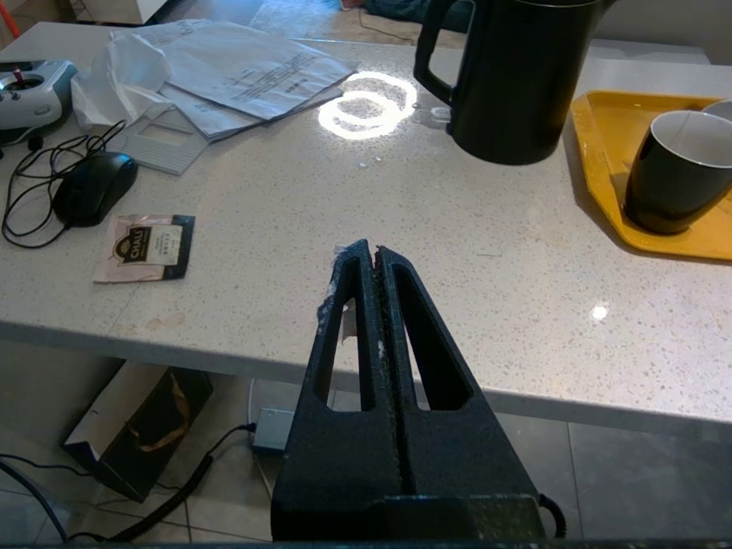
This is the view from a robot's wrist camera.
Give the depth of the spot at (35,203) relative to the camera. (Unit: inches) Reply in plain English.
About 20.9 in from the camera.
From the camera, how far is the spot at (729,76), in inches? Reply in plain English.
Close to 30.0 in.
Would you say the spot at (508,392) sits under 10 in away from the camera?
No.
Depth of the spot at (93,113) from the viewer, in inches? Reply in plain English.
That's 24.0 in.
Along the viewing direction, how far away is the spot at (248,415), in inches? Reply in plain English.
The depth is 48.1 in.
